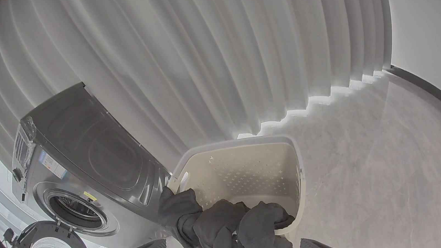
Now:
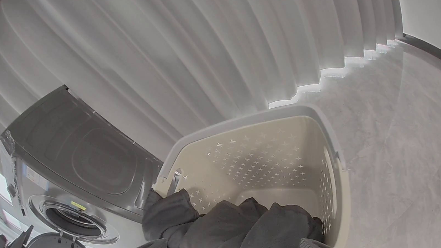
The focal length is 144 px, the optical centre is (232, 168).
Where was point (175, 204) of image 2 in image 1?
[184, 199]
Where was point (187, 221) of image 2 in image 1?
[196, 211]
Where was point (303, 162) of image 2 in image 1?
[284, 175]
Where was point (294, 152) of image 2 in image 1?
[277, 167]
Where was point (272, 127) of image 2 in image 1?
[263, 148]
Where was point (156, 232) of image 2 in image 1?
[174, 217]
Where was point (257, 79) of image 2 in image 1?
[253, 102]
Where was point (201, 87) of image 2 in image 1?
[206, 105]
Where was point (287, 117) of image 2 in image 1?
[273, 143]
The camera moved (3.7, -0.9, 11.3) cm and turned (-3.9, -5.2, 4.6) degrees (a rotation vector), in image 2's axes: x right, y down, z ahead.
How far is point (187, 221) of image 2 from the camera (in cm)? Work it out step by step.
In image 1: (196, 211)
Lens distortion: small
Corrected for the turn = (196, 211) rotated by (3.9, 5.2, -4.6) degrees = (213, 202)
Disparity in x = 213 - 187 = 26 px
Pixels from centre = 213 - 232 = -19 px
Depth = (focal length · move right - pixels from centre · move ahead) / disparity = (144 · 3.7 - (-19) · 11.3) / 26 = (532.8 - (-214.7)) / 26 = 747.5 / 26 = 28.8 cm
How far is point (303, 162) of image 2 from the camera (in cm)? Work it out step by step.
In image 1: (284, 175)
Lens distortion: small
Corrected for the turn = (284, 175) rotated by (3.9, 5.2, -4.6) degrees = (299, 160)
Disparity in x = 299 - 303 = -4 px, too small to triangulate
Depth by eye ≈ 35.0 cm
